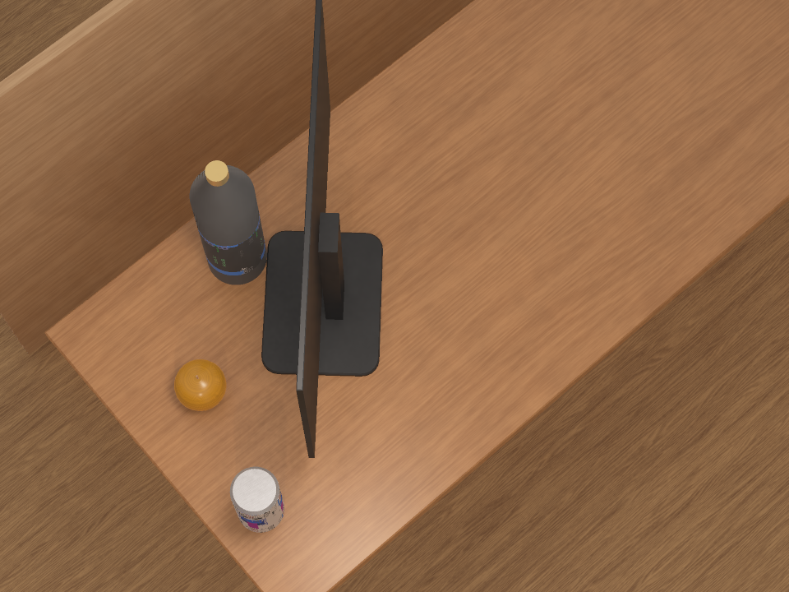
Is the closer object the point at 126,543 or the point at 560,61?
the point at 560,61

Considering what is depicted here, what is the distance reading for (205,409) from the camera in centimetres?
232.2

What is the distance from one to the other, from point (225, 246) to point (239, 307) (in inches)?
6.28

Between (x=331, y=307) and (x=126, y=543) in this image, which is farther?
(x=126, y=543)

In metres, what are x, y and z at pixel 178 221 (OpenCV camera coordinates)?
(-0.418, -0.144, 3.196)

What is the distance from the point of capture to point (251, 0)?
270.8 cm

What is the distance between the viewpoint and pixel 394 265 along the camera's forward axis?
2.429 meters

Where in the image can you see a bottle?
(228, 223)

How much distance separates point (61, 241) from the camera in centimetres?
289.7

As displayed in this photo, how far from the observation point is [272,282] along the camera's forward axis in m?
2.409

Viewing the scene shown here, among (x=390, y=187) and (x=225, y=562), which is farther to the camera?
(x=225, y=562)

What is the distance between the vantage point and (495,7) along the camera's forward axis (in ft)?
8.447

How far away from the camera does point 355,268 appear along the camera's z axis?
2417 millimetres

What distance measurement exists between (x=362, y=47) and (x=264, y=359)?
99.8cm

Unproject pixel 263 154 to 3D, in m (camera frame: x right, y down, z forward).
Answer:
(-0.257, -0.278, 3.235)

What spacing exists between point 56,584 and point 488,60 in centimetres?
127.4

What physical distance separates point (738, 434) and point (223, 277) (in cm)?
119.7

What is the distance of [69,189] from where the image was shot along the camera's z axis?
9.082 feet
